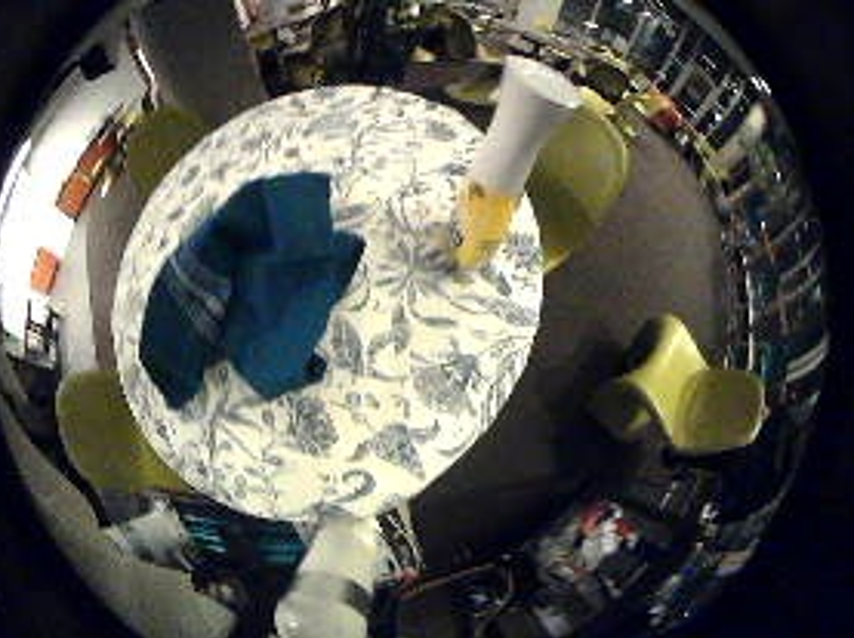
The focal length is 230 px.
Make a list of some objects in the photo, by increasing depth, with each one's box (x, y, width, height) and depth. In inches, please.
- blue cloth: [139, 173, 225, 234]; 9.0 in
- yellow chair: [527, 96, 102, 178]; 19.2 in

